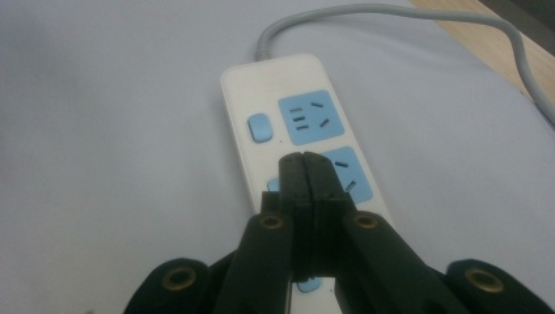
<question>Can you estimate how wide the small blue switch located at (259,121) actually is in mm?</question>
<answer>13</answer>
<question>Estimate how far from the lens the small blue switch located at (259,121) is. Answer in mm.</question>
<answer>171</answer>
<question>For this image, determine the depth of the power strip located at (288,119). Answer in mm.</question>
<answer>175</answer>
